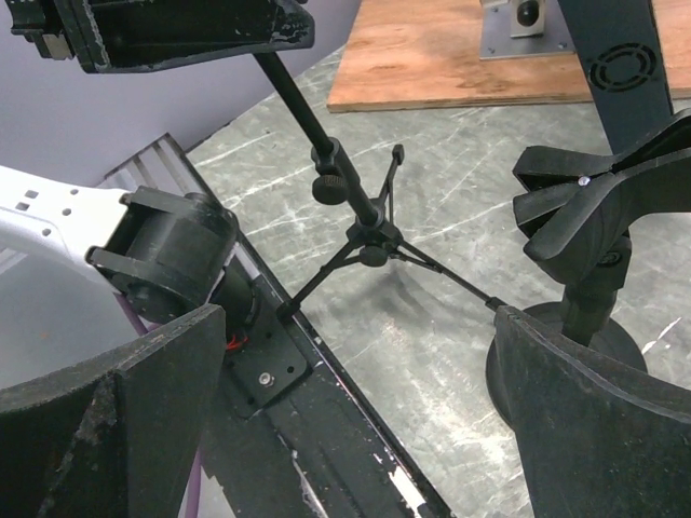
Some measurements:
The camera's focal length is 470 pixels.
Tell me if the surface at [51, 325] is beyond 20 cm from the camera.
yep
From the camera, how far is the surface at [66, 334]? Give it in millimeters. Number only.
497
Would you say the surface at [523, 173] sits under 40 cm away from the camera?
yep
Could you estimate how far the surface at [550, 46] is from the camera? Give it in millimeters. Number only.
489
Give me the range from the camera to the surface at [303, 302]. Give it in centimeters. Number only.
43.4
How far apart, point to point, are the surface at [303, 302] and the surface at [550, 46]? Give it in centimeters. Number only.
37.7
